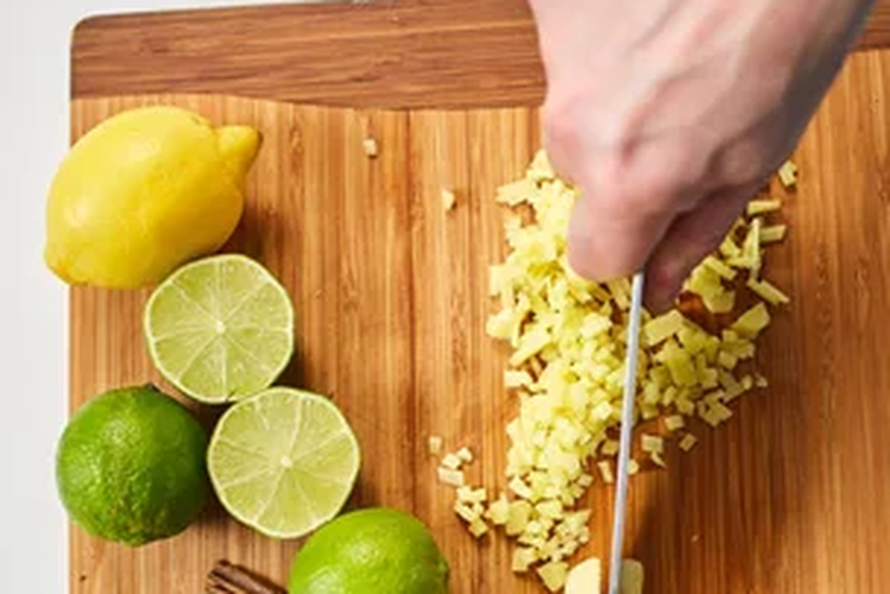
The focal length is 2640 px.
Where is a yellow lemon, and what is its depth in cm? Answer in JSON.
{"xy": [144, 197], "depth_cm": 93.1}
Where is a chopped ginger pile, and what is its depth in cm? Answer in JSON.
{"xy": [592, 370], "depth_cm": 95.2}
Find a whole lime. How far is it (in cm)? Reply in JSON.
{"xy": [370, 589], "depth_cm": 91.0}
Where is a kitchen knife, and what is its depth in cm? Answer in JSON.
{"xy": [622, 490], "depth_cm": 93.6}
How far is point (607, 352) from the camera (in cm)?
95.5
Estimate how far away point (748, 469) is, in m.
0.970
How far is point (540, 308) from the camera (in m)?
0.966
